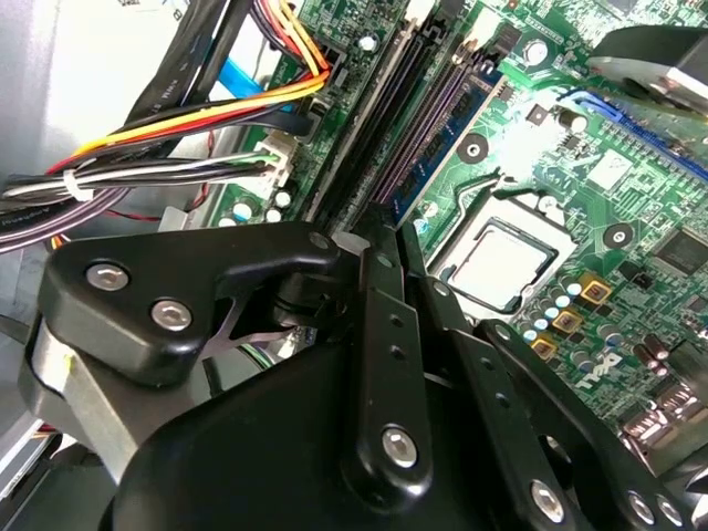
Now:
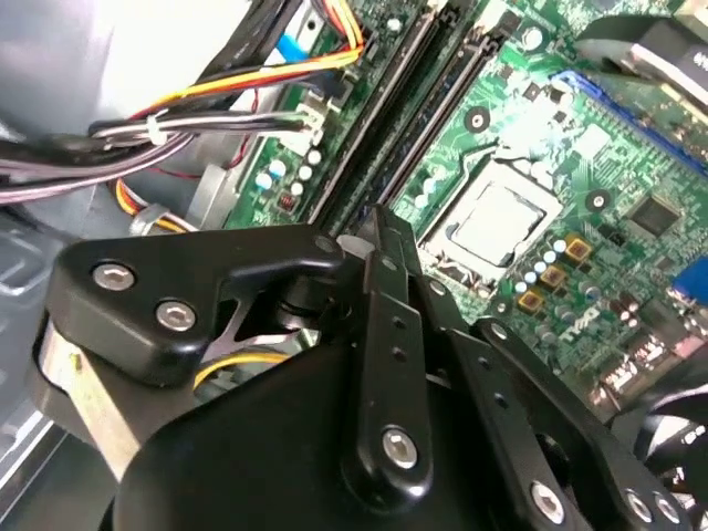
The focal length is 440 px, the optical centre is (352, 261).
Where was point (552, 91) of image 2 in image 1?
[561, 113]
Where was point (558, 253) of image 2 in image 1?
[572, 297]
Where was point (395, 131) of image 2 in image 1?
[377, 164]
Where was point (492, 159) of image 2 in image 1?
[493, 193]
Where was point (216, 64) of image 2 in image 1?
[142, 107]
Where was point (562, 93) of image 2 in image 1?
[573, 116]
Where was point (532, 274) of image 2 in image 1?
[543, 321]
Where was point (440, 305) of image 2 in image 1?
on the gripper
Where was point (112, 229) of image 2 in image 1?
hidden
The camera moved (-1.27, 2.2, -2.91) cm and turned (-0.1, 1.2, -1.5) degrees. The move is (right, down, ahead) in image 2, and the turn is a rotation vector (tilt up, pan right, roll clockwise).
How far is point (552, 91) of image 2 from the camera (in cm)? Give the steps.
Same point in image 1: (561, 113)
Lens distortion: small
With the camera's turn undone = (561, 113) rotated by (0.1, -1.2, 1.5) degrees = (554, 119)
Disparity in y = 119 - 91 = 28 px
Pixels from centre = 119 - 261 = -142 px
Depth = (focal length · move down - pixels from centre · move ahead) / disparity = (440 · 2.2 - (-142) · (-2.91)) / 28 = (968 - 413.22) / 28 = 554.78 / 28 = 19.8 cm
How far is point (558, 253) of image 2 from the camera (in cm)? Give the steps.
Same point in image 1: (572, 297)
Lens distortion: small
With the camera's turn undone = (572, 297) rotated by (0.1, -1.2, 1.5) degrees = (560, 301)
Disparity in y = 301 - 253 = 48 px
Pixels from centre = 301 - 261 = 40 px
Depth = (focal length · move down - pixels from centre · move ahead) / disparity = (440 · 2.2 - 40 · (-2.91)) / 48 = (968 - (-116.4)) / 48 = 1084.4 / 48 = 22.6 cm
